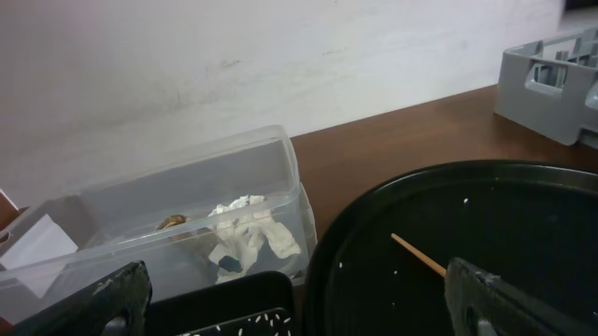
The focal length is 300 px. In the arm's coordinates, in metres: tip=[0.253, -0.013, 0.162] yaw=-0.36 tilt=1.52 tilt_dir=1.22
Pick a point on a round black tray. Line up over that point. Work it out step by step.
Round black tray: pixel (503, 214)
Going straight down, the gripper lands: below the image
Error right in the image ≈ 0.186 m
Error up in the image ≈ 0.192 m
Image right, in the arm's axes = (cos(yaw), sin(yaw)) = (cos(-0.36), sin(-0.36)) = (0.936, -0.352)
Image up, in the arm's axes = (-sin(yaw), cos(yaw)) = (0.352, 0.936)
Move = error right * image right + error up * image up = 0.186 * (0.936, -0.352) + 0.192 * (0.352, 0.936) = (0.242, 0.114) m
Target = tip + move = (0.253, -0.013) + (0.242, 0.114) = (0.495, 0.101) m
Length of the move = sqrt(0.242^2 + 0.114^2) = 0.268 m
Lined up before moving (within 0.02 m)? 0.268 >= 0.02, so no
